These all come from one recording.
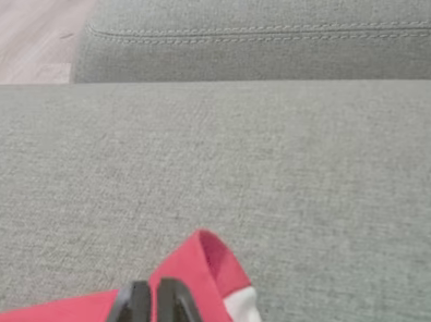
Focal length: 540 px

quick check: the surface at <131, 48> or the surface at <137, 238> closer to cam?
The surface at <137, 238>

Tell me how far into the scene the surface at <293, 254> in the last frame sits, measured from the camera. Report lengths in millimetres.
About 163 millimeters

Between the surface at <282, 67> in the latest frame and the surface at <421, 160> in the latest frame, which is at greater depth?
The surface at <282, 67> in the latest frame

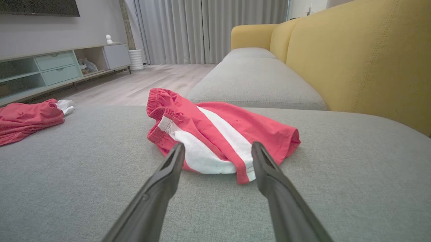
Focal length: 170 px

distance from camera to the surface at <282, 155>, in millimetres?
About 238 millimeters

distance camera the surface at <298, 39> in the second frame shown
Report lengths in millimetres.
About 1115 millimeters

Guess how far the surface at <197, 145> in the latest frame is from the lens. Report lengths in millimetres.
About 213 millimeters

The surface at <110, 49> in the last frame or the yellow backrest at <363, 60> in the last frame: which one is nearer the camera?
The yellow backrest at <363, 60> in the last frame

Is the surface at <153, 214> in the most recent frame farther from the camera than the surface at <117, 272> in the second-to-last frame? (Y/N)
N

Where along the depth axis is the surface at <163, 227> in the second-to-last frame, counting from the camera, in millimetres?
About 178 millimeters

